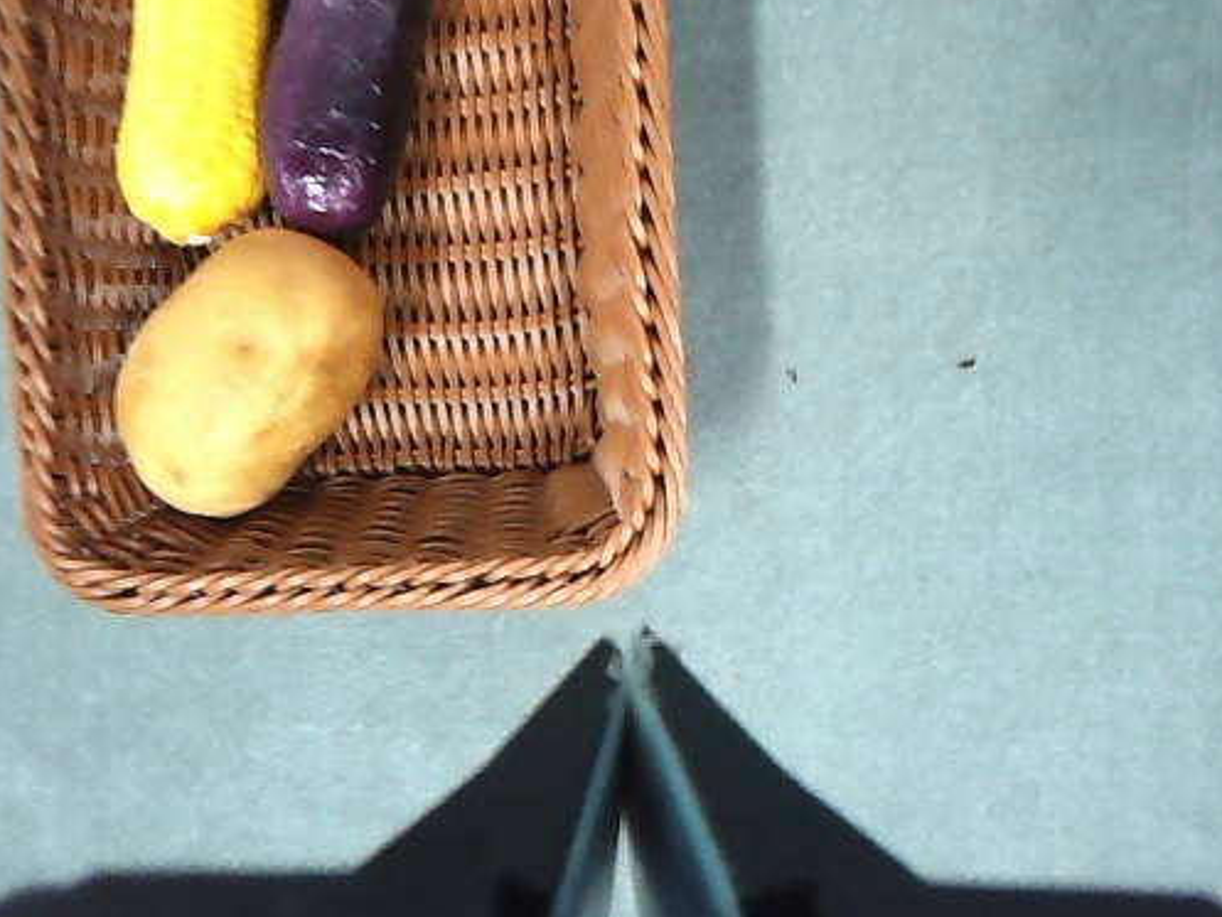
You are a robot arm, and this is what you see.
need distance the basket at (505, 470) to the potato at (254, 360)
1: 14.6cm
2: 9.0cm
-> 2
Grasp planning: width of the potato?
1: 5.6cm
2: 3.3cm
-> 1
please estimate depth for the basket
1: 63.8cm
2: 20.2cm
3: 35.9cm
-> 3
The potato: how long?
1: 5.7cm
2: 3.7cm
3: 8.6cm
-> 3
